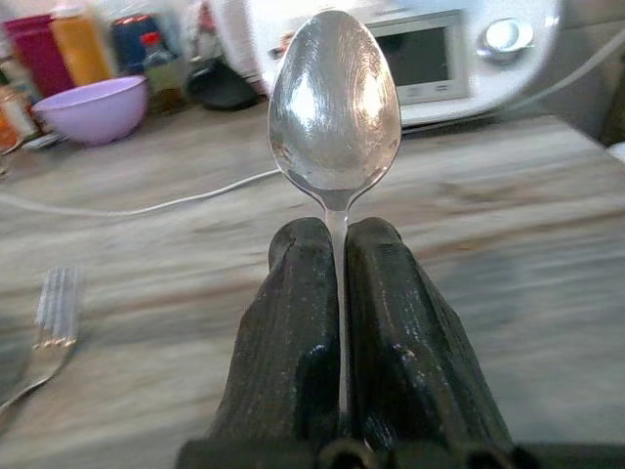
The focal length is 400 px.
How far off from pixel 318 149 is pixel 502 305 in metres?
0.121

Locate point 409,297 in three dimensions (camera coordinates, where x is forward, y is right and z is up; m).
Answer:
(0.065, 0.016, -0.011)

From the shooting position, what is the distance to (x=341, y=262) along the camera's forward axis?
0.104 m

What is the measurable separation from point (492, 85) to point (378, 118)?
0.274 m

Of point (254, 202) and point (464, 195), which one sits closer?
point (464, 195)

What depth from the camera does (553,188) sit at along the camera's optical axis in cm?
25.6

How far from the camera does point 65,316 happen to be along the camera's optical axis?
22.7 centimetres

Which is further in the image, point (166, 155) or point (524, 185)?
point (166, 155)

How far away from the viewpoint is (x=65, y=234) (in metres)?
0.321

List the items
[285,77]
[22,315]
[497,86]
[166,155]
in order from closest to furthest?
[285,77], [22,315], [497,86], [166,155]

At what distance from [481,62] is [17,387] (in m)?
0.393

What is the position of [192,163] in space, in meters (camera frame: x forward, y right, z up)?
(0.412, -0.125, 0.068)

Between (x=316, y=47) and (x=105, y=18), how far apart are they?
60.1 centimetres

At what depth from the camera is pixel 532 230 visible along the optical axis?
223mm

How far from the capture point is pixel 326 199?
0.113 meters

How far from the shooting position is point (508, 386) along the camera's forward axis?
147 millimetres

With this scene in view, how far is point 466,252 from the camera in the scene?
216 millimetres

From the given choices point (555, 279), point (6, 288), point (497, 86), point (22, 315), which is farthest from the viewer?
point (497, 86)

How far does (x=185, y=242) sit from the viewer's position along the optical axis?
0.908ft

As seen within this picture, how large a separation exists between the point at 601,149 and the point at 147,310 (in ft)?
1.085

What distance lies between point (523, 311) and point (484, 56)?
25.5 cm

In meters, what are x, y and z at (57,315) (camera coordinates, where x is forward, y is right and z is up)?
(0.229, -0.149, -0.050)

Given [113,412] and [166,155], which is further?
[166,155]
